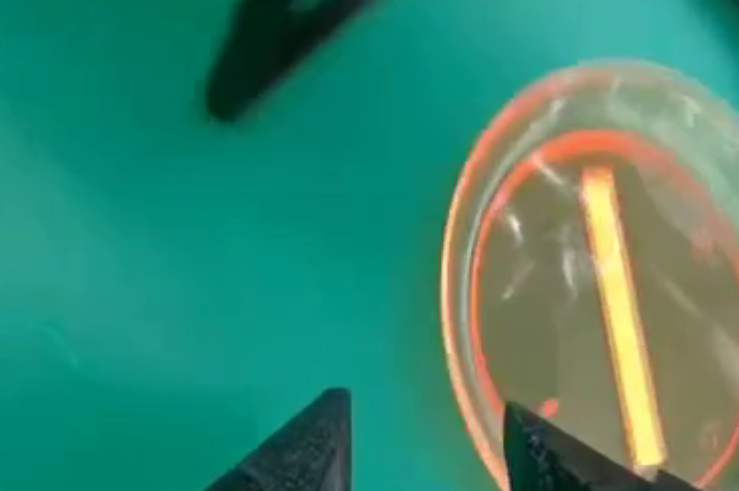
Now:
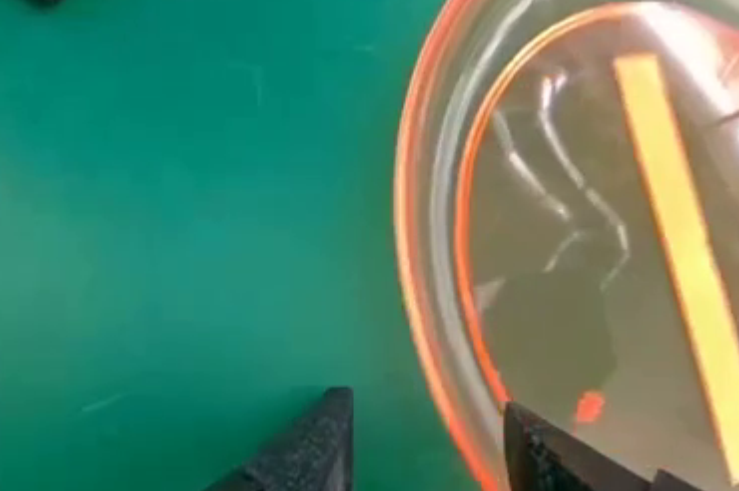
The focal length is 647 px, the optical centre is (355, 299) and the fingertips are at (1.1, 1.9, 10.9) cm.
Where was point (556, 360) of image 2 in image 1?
[526, 372]
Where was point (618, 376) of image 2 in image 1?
[564, 386]
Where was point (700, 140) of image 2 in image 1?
[634, 229]
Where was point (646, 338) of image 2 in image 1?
[582, 358]
